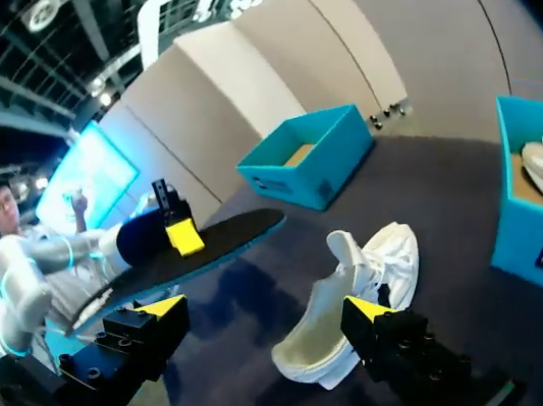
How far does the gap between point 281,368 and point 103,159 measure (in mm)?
1769

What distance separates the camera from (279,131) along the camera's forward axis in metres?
0.841

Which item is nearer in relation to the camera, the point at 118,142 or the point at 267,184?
the point at 267,184

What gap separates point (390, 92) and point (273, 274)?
2.480 m

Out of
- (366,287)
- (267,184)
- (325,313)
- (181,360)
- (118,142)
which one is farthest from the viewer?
(118,142)

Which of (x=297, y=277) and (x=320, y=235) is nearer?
(x=297, y=277)

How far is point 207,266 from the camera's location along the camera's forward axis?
14.5 cm

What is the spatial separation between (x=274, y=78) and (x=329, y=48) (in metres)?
0.690

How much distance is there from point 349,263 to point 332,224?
0.234m

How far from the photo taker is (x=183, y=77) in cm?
143.6

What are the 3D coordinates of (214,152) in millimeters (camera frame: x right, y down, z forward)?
(-499, -456, 1820)

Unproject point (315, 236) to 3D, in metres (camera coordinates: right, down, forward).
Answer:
(0.102, 0.077, 0.486)

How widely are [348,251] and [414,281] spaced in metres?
0.153

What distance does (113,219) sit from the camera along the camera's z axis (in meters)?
1.642

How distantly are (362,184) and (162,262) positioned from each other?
0.485 m

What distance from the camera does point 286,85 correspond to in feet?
6.762

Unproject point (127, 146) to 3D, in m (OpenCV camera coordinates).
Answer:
(-1.276, -0.544, 1.571)

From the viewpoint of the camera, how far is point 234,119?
5.504 ft

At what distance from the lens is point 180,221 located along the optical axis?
0.644 feet

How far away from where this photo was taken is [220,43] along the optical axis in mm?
1508

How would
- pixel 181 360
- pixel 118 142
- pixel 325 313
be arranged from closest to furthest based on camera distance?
1. pixel 325 313
2. pixel 181 360
3. pixel 118 142

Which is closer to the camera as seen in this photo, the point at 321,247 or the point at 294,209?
the point at 321,247

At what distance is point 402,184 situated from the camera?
0.424 m
